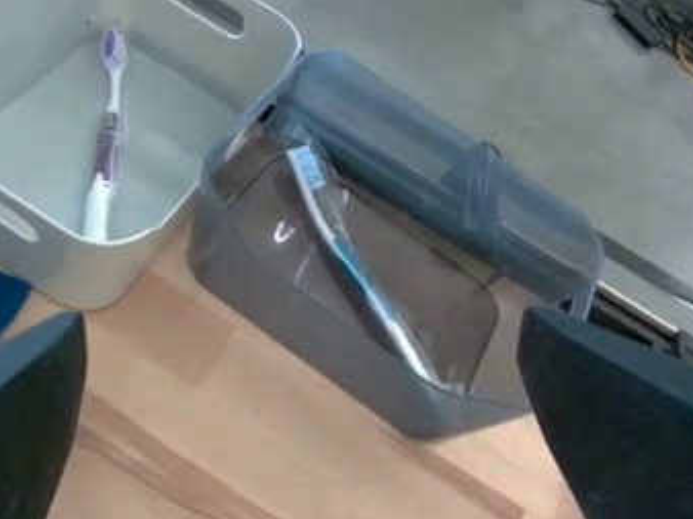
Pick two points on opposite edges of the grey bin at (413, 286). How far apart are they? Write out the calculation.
True size ≈ 15.8 cm
Opposite edges: (311, 364), (474, 141)
Apparent size = √((474 - 311)² + (364 - 141)²) = 276 px
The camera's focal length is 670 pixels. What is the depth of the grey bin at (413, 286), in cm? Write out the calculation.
Depth = focal length · true size / apparent size = 670 · 15.8 / 276 = 38.4 cm
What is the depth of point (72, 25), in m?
0.41
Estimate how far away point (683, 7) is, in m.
2.67
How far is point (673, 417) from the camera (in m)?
0.07
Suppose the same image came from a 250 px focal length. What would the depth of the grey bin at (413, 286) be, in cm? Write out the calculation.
Depth = focal length · true size / apparent size = 250 · 15.8 / 276 = 14.3 cm
